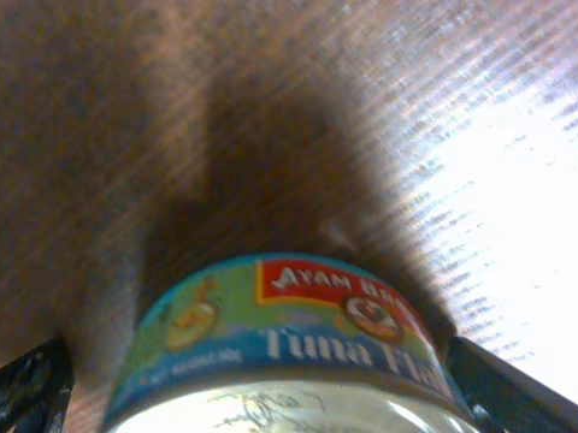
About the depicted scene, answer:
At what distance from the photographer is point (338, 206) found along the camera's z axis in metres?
0.078

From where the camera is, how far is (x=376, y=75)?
0.067m

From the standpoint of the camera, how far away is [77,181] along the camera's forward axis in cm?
7.2

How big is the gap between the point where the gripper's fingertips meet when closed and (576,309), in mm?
75

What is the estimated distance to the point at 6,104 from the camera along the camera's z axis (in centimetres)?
6.5

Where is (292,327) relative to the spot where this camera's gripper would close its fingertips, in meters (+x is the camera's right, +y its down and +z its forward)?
(0.007, -0.016, -0.029)

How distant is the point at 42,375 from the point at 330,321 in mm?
61

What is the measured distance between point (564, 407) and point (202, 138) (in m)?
0.075

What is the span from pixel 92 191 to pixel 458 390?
87 mm

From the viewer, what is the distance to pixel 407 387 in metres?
0.063

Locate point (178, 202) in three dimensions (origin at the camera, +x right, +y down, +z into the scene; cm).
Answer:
(-2.2, -0.3, 7.6)

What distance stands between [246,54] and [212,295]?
44 mm

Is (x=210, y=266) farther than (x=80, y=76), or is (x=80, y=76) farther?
(x=210, y=266)

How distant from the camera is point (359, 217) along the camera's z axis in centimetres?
8.0

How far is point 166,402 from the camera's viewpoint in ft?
0.194

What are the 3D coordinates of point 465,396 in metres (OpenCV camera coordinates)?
(0.037, 0.038, 0.085)

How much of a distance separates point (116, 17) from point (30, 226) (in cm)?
4.6

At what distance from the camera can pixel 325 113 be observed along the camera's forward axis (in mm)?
69

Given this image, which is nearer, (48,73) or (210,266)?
(48,73)

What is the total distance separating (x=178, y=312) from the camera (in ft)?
0.249

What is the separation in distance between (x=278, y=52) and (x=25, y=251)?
2.62 inches

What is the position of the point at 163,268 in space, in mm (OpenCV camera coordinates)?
(-27, 11, 83)

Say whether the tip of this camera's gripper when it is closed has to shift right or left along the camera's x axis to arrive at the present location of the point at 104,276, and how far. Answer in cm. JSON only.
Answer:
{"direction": "left", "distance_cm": 3.4}
